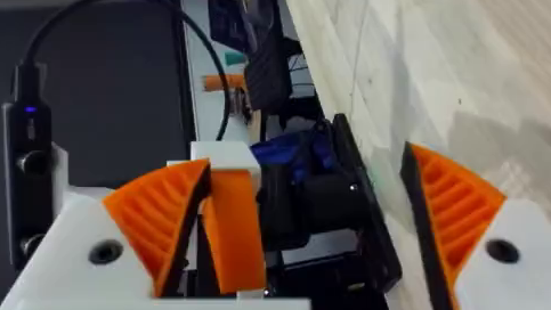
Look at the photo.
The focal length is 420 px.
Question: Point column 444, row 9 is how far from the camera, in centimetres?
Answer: Depth: 27 cm.

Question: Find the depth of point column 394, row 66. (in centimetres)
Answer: Close to 35 cm.

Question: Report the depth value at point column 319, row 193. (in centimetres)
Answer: That's 45 cm.

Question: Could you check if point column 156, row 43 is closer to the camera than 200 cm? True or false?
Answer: False.

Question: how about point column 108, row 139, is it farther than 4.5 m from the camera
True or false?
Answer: False.

